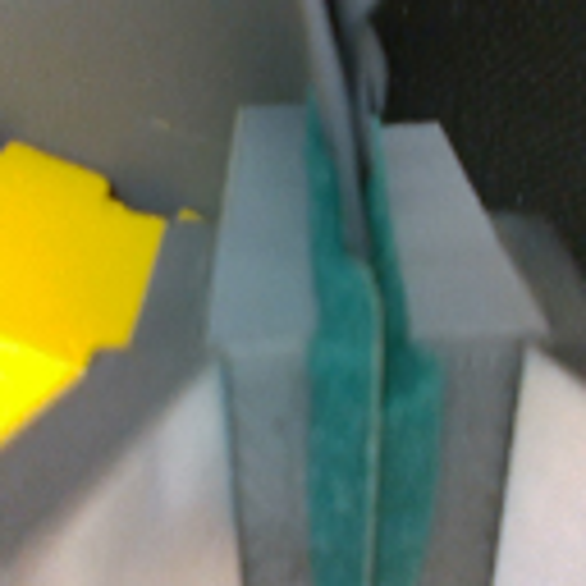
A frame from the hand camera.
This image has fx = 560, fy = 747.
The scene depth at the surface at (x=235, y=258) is 0.06 metres.
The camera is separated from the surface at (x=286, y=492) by 0.06 metres.
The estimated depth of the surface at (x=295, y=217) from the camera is 0.07 metres.
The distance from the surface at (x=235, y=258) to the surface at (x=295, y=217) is 0.01 metres.
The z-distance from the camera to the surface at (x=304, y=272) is 0.06 metres.
